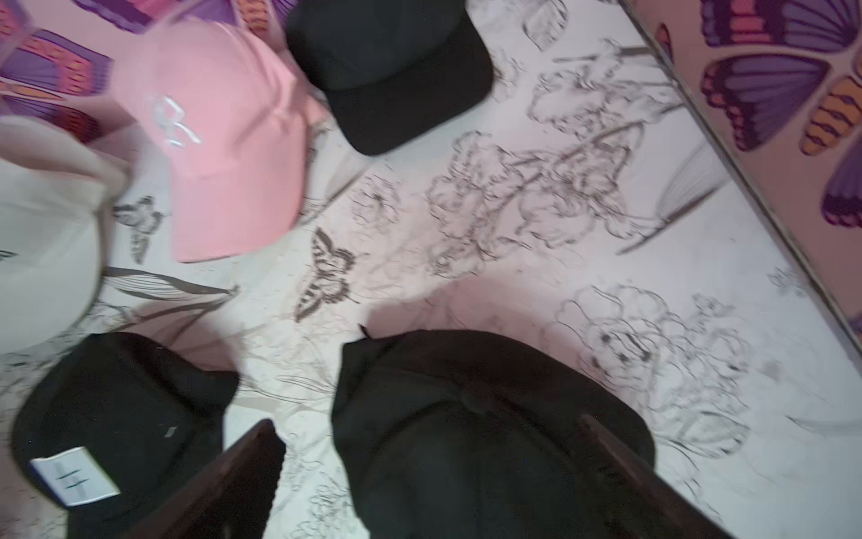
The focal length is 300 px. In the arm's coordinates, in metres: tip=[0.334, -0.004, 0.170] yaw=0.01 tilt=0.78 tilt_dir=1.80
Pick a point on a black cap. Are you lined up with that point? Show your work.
Black cap: pixel (396, 59)
Spot straight below the gripper: (454, 407)
Error right in the picture: about -0.059 m
Error up in the picture: about 0.300 m
Picture right, in the arm's axes = (cos(yaw), sin(yaw)) = (cos(0.01), sin(0.01)) = (1.000, 0.010)
Picture up, in the arm's axes = (-sin(yaw), cos(yaw)) = (-0.010, 1.000)
Move = error right * picture right + error up * picture up = -0.059 * (1.000, 0.010) + 0.300 * (-0.010, 1.000) = (-0.062, 0.299) m
Goal = tip + move = (0.334, -0.004) + (-0.062, 0.299) = (0.272, 0.295) m
Distance to move = sqrt((-0.062)^2 + 0.299^2) = 0.305 m
Lined up (within 0.02 m)? 0.305 >= 0.02, so no
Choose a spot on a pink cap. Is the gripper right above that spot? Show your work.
Pink cap: pixel (217, 98)
Spot straight below the gripper: (454, 407)
Error right in the picture: about -0.202 m
Error up in the picture: about 0.226 m
Picture right, in the arm's axes = (cos(yaw), sin(yaw)) = (cos(0.01), sin(0.01)) = (1.000, 0.010)
Picture up, in the arm's axes = (-sin(yaw), cos(yaw)) = (-0.010, 1.000)
Move = error right * picture right + error up * picture up = -0.202 * (1.000, 0.010) + 0.226 * (-0.010, 1.000) = (-0.204, 0.224) m
Goal = tip + move = (0.334, -0.004) + (-0.204, 0.224) = (0.130, 0.220) m
Distance to move = sqrt((-0.204)^2 + 0.224^2) = 0.303 m
Lined up (within 0.02 m)? 0.303 >= 0.02, so no
